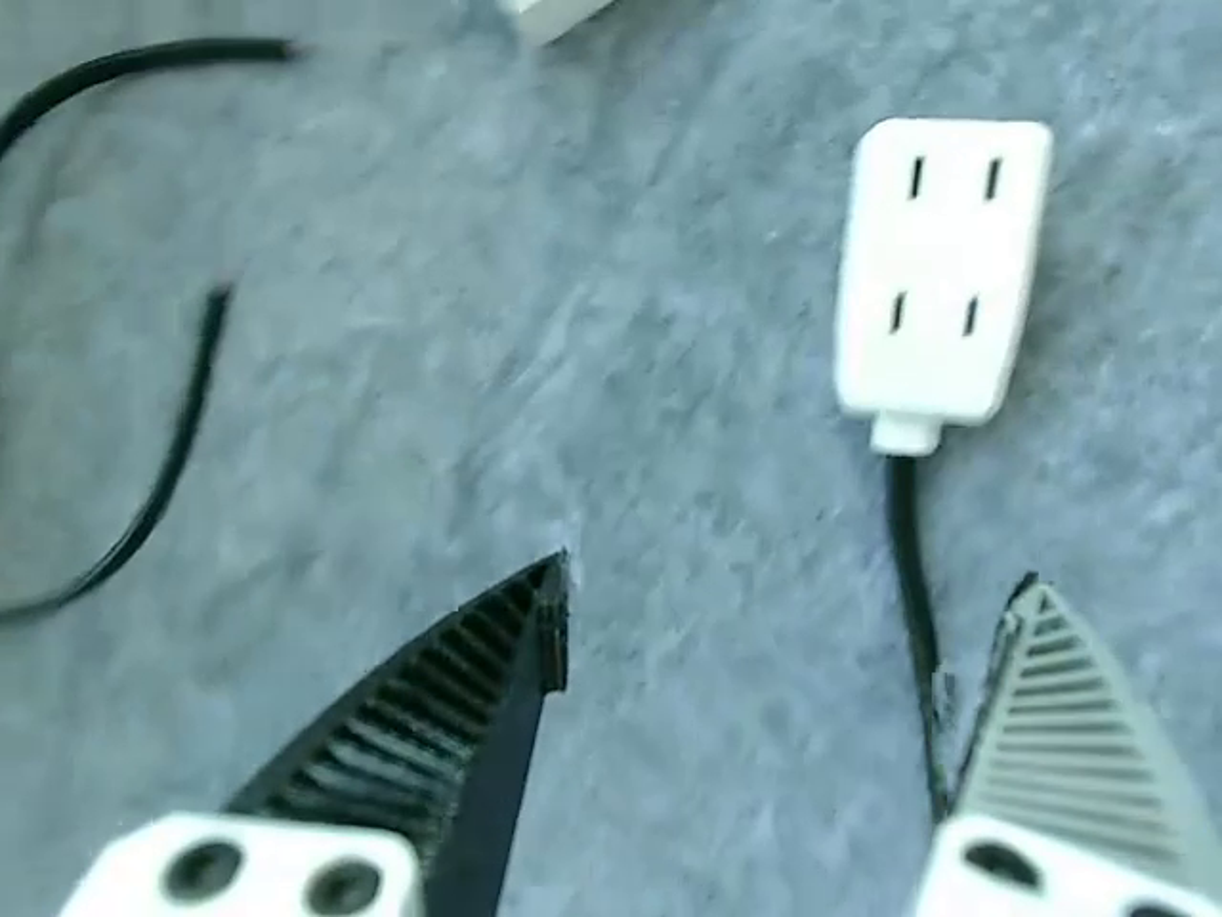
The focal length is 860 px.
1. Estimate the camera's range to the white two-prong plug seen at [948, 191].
~5.7 in.
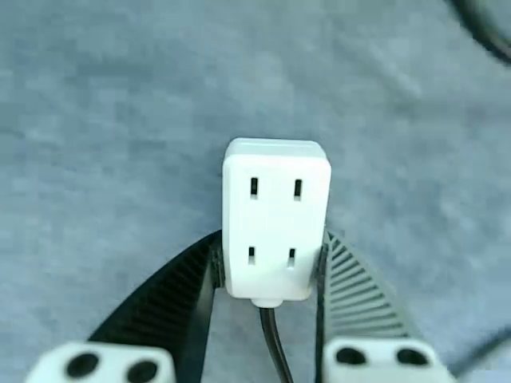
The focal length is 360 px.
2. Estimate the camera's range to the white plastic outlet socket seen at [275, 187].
~4.2 in.
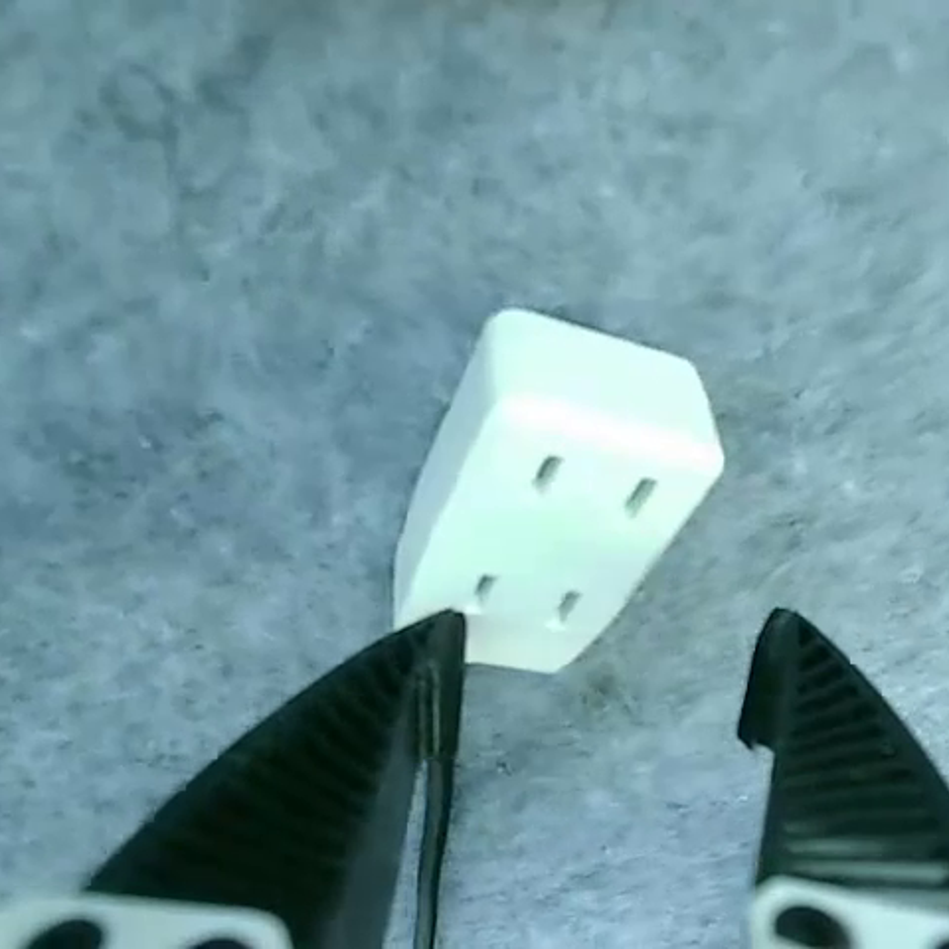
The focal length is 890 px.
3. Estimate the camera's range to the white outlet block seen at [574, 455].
~4.1 in.
